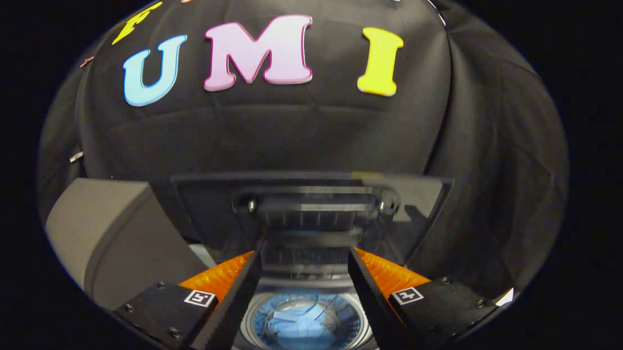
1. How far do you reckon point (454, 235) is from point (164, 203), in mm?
1349 mm
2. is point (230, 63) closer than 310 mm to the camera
No
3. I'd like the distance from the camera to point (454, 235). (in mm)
566 mm
